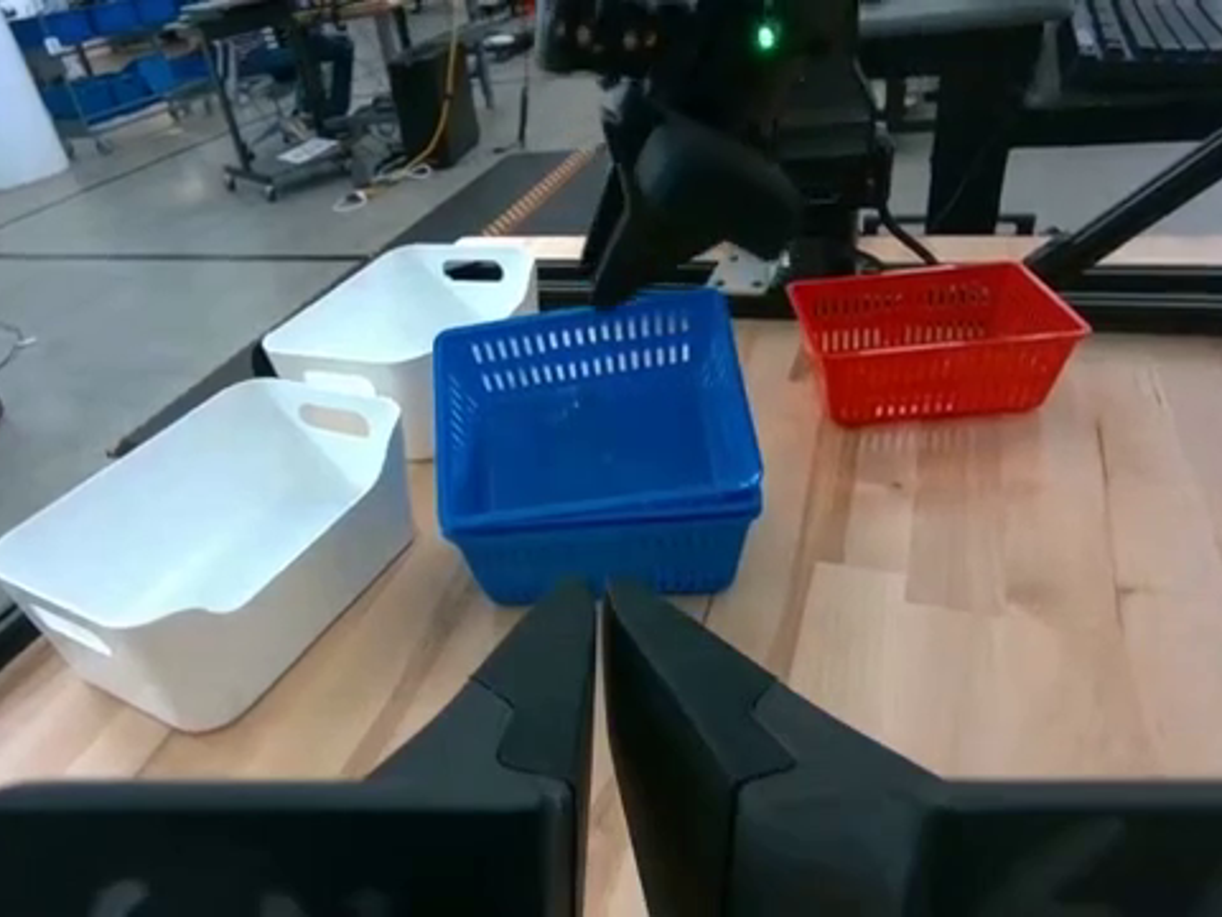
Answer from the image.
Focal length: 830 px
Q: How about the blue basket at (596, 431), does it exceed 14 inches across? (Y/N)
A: N.
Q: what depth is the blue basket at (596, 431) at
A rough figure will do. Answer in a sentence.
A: From the lens, the blue basket at (596, 431) is about 18 inches away.
